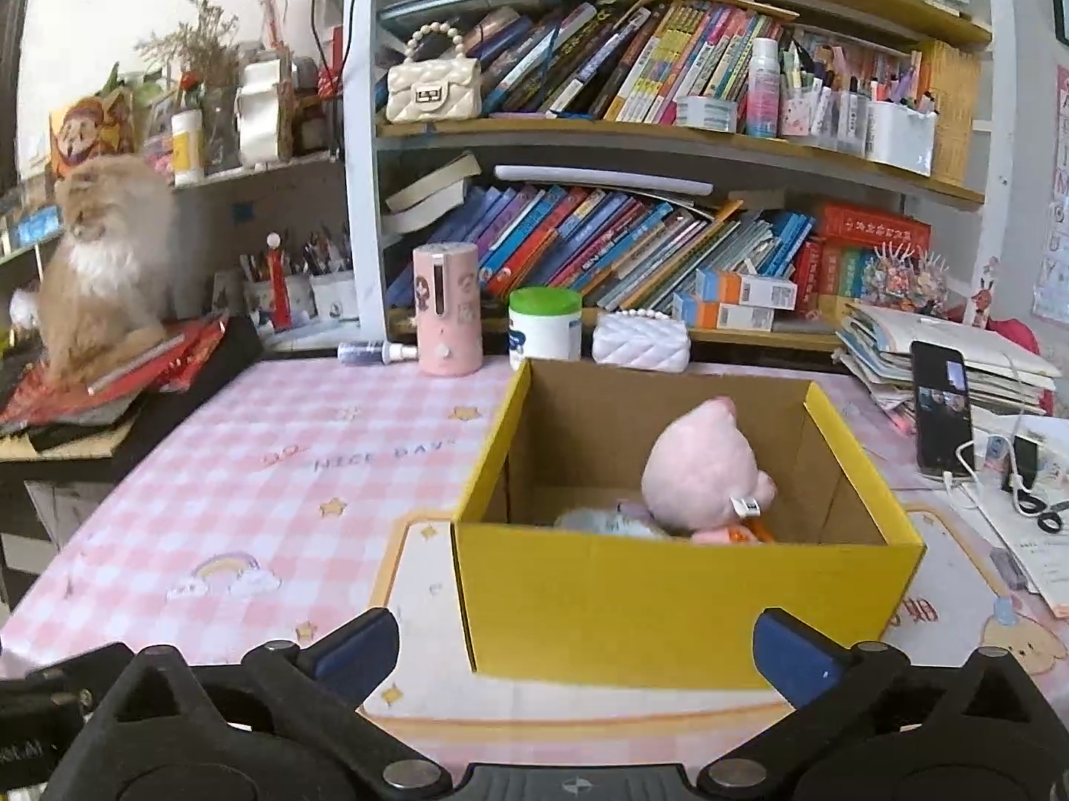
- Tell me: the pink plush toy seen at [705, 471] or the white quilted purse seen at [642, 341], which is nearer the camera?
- the pink plush toy
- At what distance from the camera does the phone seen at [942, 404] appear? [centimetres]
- roughly 52.6 centimetres
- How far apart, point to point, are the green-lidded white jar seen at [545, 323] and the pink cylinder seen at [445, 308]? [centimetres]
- roughly 12.5 centimetres
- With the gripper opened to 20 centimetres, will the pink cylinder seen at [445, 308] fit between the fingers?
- yep
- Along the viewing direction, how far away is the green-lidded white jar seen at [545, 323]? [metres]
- roughly 0.653 metres
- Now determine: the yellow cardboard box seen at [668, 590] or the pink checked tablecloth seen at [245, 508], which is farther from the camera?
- the pink checked tablecloth
